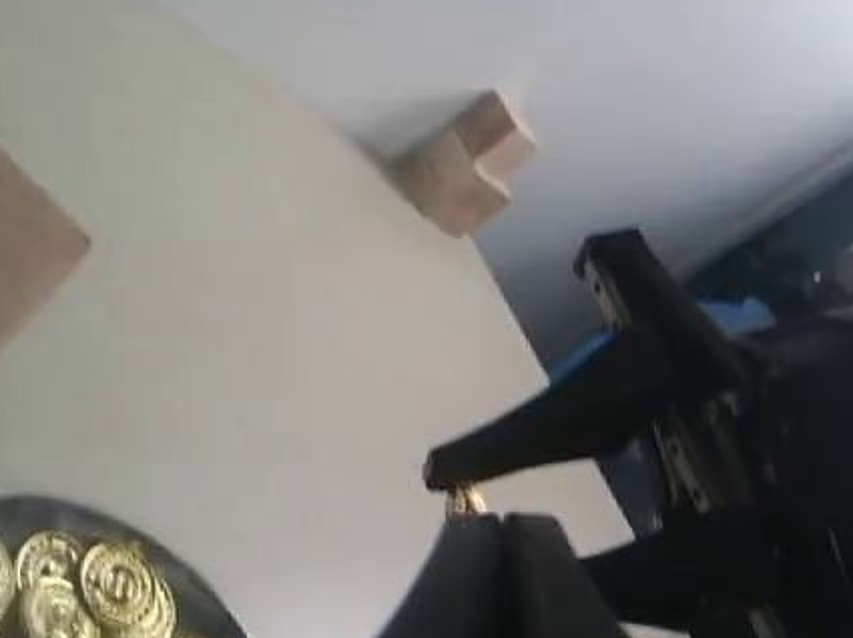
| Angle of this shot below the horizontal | 19 deg |
